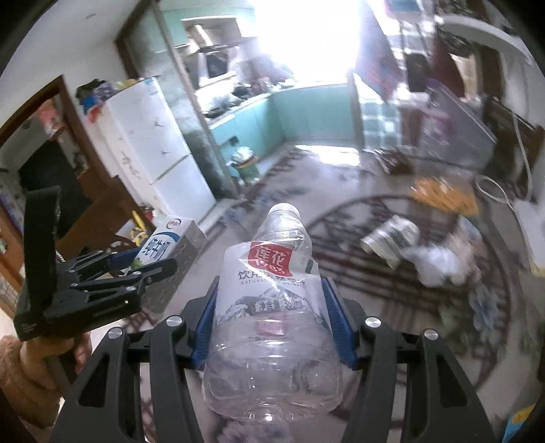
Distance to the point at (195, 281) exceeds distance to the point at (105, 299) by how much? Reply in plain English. From the camera, the point at (195, 281) is more distant than the point at (105, 299) by 296 millimeters.
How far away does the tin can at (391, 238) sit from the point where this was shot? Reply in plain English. The z-distance from the camera to the tin can at (391, 238) is 285 millimeters.
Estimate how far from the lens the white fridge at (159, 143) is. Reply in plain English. The z-distance from the camera to the white fridge at (159, 143) is 1449 millimeters.
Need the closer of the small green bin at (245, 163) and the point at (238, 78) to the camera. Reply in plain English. Between the small green bin at (245, 163) and the point at (238, 78), the one that comes first in depth is the small green bin at (245, 163).
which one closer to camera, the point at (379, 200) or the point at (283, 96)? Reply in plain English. Between the point at (379, 200) and the point at (283, 96), the one closer to the camera is the point at (379, 200).
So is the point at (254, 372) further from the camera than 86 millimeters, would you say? No
